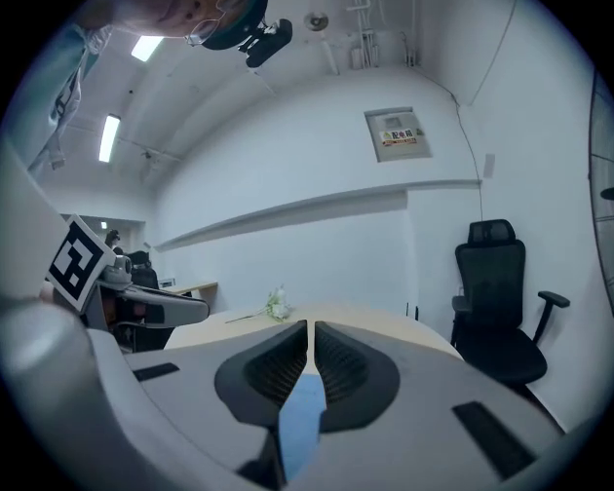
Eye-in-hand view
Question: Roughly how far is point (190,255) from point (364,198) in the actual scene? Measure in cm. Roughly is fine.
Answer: 267

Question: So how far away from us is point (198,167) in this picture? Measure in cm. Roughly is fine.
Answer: 191

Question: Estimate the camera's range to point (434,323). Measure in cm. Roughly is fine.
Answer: 83

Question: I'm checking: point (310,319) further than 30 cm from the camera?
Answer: Yes.

